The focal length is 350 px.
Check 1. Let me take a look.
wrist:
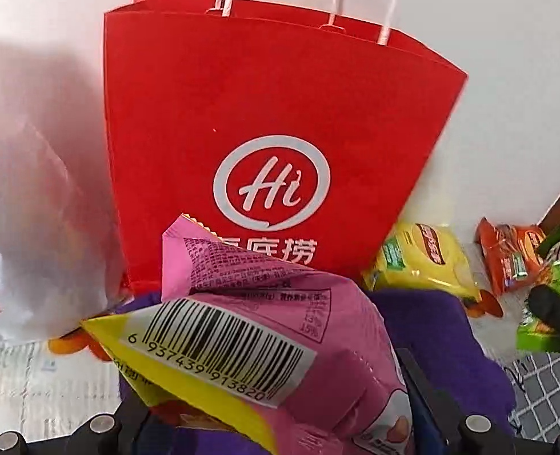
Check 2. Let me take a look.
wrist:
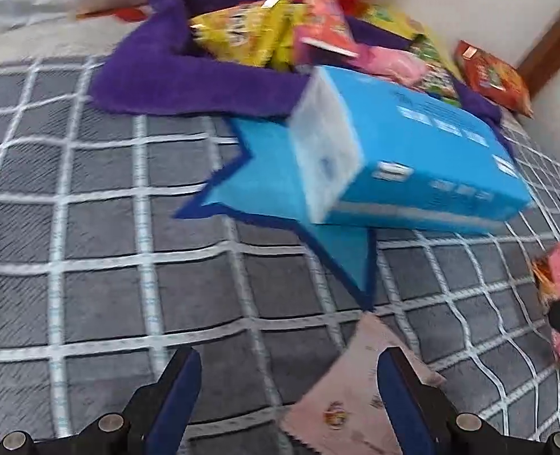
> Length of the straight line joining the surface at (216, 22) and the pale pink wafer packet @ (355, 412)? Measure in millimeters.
The distance is about 269 millimeters.
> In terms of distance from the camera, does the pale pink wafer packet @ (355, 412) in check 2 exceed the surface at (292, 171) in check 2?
no
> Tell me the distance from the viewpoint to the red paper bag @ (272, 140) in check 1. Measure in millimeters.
Somewhere near 225 millimeters.
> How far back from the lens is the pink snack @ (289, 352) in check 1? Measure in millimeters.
70 millimeters from the camera.
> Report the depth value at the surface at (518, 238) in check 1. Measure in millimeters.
Looks like 484 millimeters.
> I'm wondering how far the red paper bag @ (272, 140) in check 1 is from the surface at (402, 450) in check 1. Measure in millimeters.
I get 193 millimeters.
